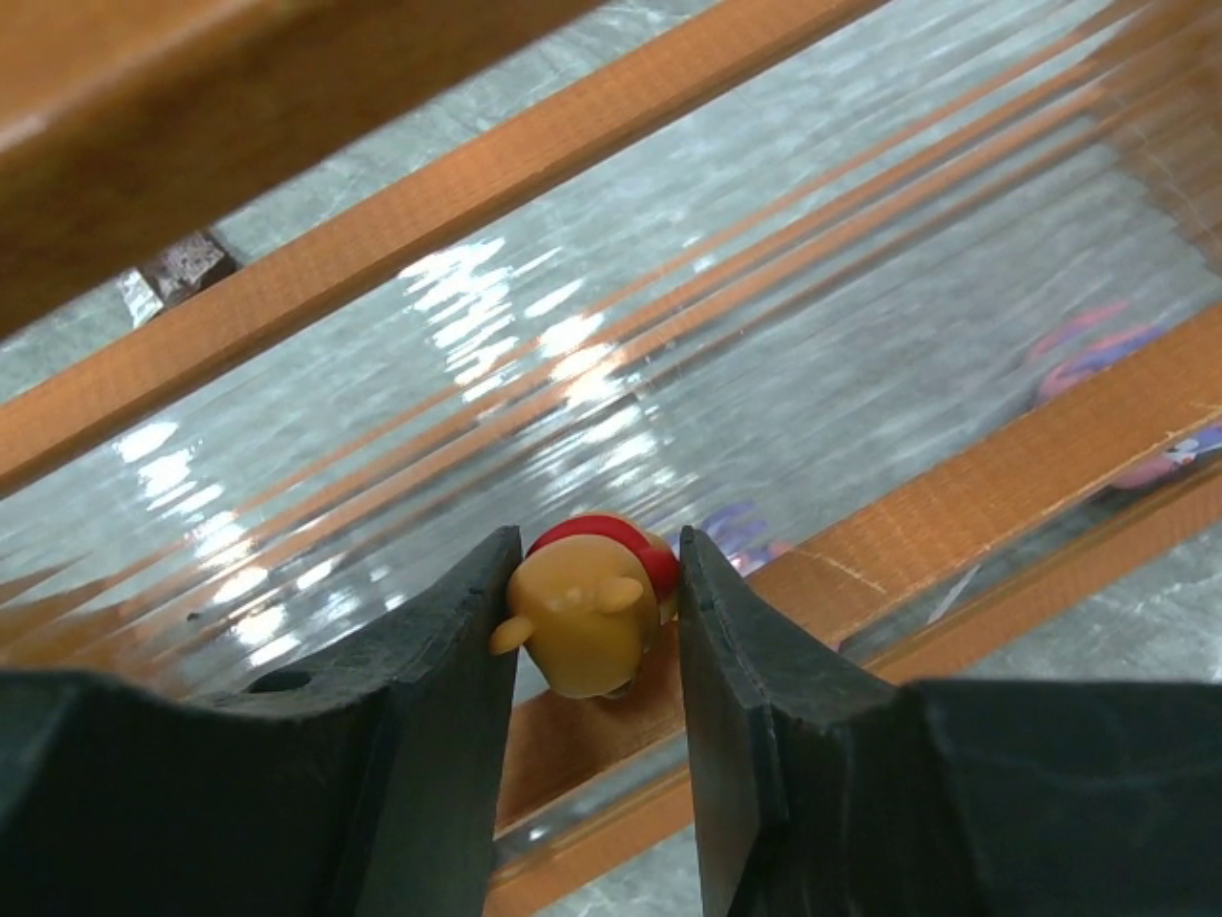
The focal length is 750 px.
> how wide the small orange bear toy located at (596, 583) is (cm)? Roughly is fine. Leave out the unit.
3
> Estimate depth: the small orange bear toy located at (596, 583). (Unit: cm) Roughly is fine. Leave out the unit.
13
